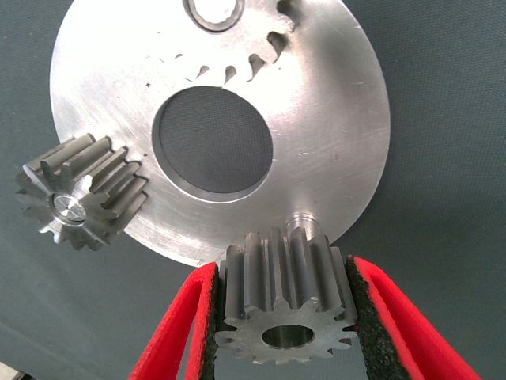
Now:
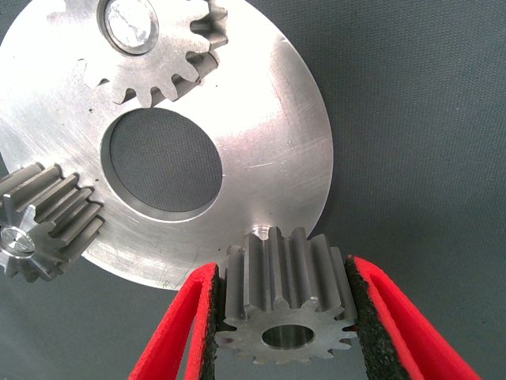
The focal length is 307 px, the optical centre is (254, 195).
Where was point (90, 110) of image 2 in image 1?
[147, 84]
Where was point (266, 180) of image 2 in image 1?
[316, 168]
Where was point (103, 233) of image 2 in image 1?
[144, 208]
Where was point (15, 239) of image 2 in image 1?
[67, 207]
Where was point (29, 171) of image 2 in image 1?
[83, 141]
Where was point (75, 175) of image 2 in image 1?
[125, 148]
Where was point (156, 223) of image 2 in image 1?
[198, 202]
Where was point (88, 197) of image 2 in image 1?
[135, 171]
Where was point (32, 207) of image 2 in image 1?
[89, 177]
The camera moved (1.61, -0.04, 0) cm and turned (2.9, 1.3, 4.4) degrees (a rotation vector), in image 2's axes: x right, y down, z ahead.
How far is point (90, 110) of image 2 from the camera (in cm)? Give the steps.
Same point in image 1: (147, 84)
Lens distortion: small
Corrected for the turn = (147, 84) rotated by (-2.9, -1.3, -4.4) degrees = (133, 109)
Disparity in x = 133 - 90 = 43 px
Pixels from centre = 133 - 254 = -121 px
Depth = (focal length * move right - pixels from centre * move ahead) / disparity = (307 * 1.61 - (-121) * 0) / 43 = (494.27 - 0) / 43 = 494.27 / 43 = 11.5 cm
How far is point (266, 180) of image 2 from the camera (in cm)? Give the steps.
Same point in image 1: (316, 168)
Lens distortion: small
Corrected for the turn = (316, 168) rotated by (-2.9, -1.3, -4.4) degrees = (307, 179)
Disparity in x = 307 - 266 = 41 px
Pixels from centre = 307 - 254 = 53 px
Depth = (focal length * move right - pixels from centre * move ahead) / disparity = (307 * 1.61 - 53 * 0) / 41 = (494.27 - 0) / 41 = 494.27 / 41 = 12.1 cm
